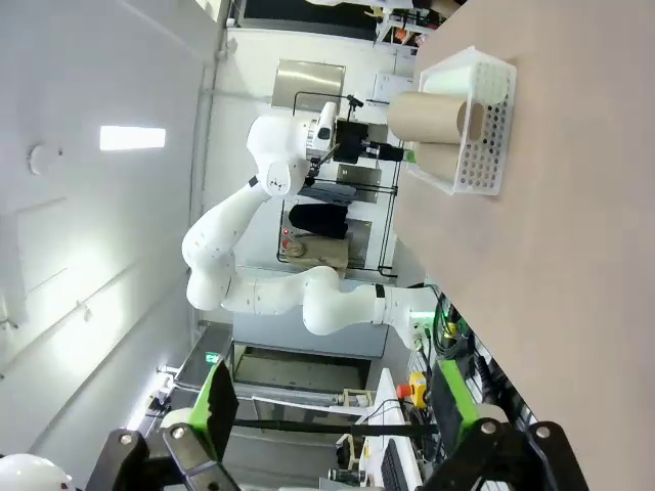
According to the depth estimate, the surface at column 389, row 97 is 11.8 ft from the camera.
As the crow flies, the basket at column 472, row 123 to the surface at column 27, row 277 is 6.5 ft.
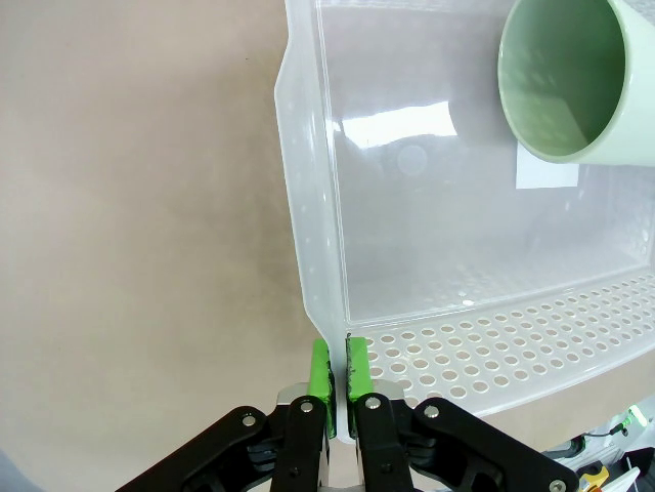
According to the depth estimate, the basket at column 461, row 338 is 0.6 ft from the camera.
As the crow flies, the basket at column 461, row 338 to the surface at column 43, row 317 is 0.8 ft.
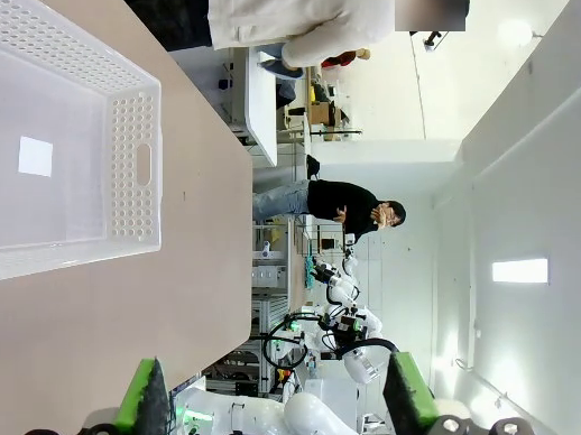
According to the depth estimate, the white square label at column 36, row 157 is 1.1 ft from the camera.
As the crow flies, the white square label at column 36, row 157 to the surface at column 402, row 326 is 15.4 ft.
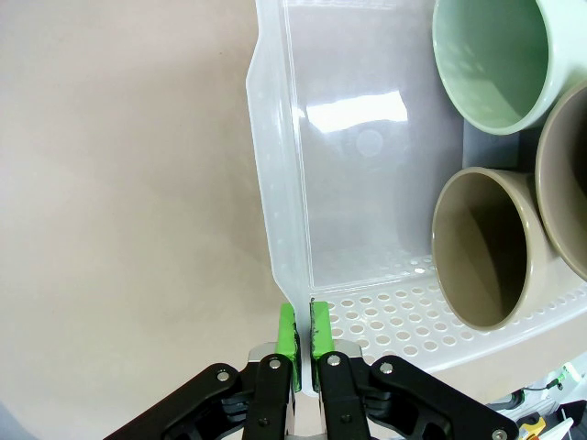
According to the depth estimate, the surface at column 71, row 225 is 0.6 ft from the camera.
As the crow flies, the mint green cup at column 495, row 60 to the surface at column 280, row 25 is 0.4 ft.
